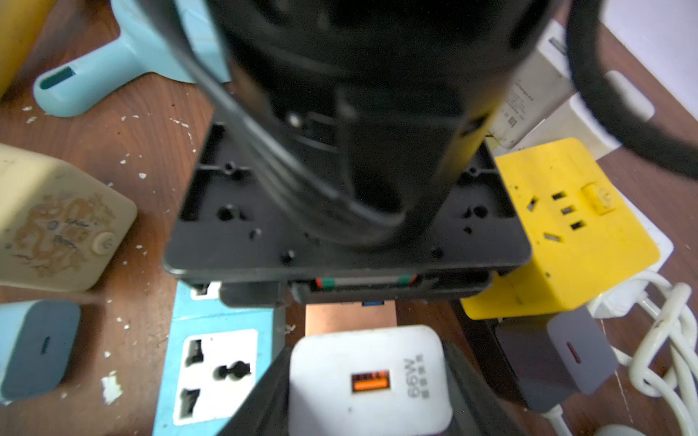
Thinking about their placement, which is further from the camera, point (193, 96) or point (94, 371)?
point (193, 96)

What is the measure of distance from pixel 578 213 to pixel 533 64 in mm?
95

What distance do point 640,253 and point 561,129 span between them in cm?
7.3

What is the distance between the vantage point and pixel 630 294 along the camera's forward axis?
160mm

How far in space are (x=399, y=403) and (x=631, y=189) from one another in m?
0.30

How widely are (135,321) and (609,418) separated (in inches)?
12.18

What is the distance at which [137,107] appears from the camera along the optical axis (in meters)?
0.21

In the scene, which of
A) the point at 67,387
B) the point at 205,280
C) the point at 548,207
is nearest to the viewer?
the point at 205,280

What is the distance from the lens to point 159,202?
0.591 feet

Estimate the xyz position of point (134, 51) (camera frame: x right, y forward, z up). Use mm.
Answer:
(-186, 206, 133)

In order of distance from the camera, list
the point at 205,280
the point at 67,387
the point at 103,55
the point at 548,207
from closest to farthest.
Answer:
1. the point at 205,280
2. the point at 548,207
3. the point at 67,387
4. the point at 103,55

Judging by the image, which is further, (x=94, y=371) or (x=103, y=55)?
(x=103, y=55)

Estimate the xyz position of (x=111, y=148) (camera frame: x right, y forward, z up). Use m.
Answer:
(-0.192, 0.192, 0.052)

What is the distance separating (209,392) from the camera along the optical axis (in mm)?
117

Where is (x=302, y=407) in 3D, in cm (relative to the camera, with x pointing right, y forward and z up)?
(-1.6, 7.4, -5.3)

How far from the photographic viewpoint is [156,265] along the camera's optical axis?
6.46 inches

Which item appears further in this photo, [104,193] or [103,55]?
[103,55]

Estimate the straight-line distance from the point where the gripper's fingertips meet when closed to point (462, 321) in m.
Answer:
0.11

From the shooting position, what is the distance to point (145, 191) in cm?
18.2

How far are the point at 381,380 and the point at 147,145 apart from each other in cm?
23.6

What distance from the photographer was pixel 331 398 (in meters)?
0.07

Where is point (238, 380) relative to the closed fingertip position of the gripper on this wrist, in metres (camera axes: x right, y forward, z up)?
(-0.057, 0.024, -0.023)

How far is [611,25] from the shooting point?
1.059 ft

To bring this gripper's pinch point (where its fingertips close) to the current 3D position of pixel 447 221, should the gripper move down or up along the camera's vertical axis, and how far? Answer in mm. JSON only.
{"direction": "up", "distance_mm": 50}

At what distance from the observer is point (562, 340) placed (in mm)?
114

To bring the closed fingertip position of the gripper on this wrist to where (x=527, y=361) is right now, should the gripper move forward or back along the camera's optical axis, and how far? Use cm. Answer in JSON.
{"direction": "forward", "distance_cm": 3.5}

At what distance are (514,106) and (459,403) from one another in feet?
0.58
